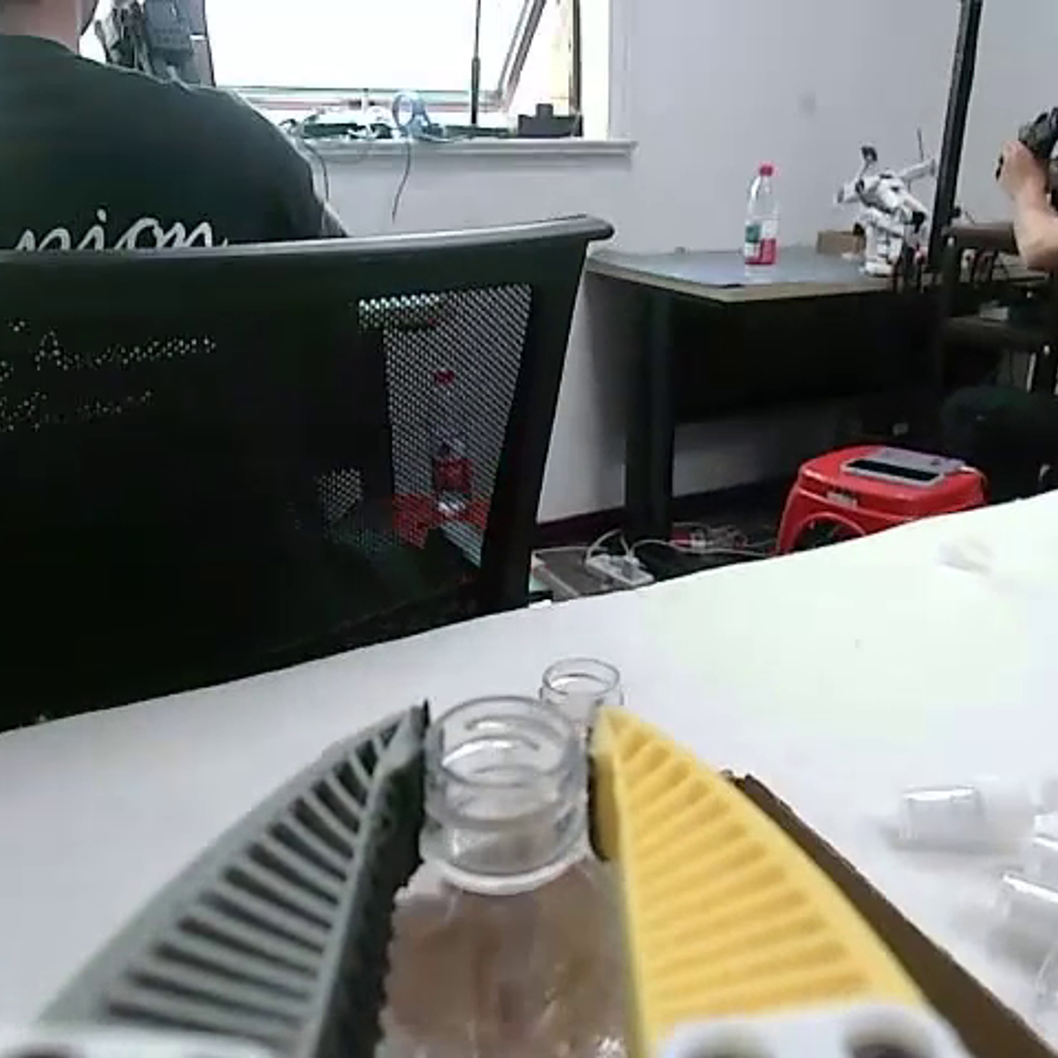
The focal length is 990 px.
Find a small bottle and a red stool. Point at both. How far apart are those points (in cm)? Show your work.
Small bottle: at (452, 472), depth ~ 69.8 cm
Red stool: at (865, 490), depth ~ 178.2 cm
Offset across the image ~ 64.7 cm
Depth offset = 178.2 - 69.8 = 108.4 cm
Straight-line distance = sqrt(offset across the image**2 + depth offset**2) = sqrt(64.7**2 + 108.4**2) = 126.2 cm
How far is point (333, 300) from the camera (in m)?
0.58
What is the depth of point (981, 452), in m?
1.82
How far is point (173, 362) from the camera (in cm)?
56.8
